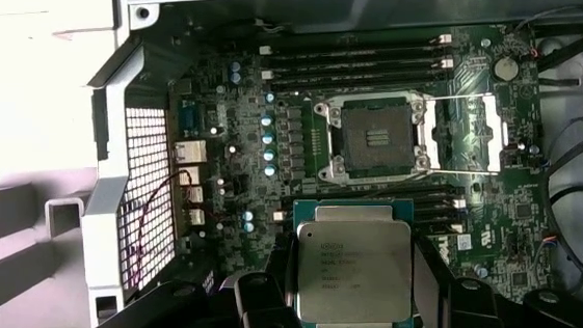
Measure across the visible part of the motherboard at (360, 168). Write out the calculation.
Physical size ≈ 28.7 cm
Edges: (189, 176), (543, 160)
Apparent size = √((543 − 189)² + (176 − 160)²) = 354 px
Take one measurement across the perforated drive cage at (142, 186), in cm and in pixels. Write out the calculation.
Physical size ≈ 10.9 cm
Edges: (137, 108), (149, 281)
Apparent size = √((149 − 137)² + (281 − 108)²) = 173 px
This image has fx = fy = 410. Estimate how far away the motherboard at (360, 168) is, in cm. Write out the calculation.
Depth = focal length × physical size / apparent size = 410 × 28.7 / 354 = 33.2 cm
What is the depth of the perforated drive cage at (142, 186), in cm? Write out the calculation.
Depth = focal length × physical size / apparent size = 410 × 10.9 / 173 = 25.8 cm
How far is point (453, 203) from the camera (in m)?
0.335
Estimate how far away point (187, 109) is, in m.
0.339
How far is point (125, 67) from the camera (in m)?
0.211
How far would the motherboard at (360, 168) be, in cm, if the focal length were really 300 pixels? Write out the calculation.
Depth = focal length × physical size / apparent size = 300 × 28.7 / 354 = 24.3 cm
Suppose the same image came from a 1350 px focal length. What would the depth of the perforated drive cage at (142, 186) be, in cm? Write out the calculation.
Depth = focal length × physical size / apparent size = 1350 × 10.9 / 173 = 85.1 cm
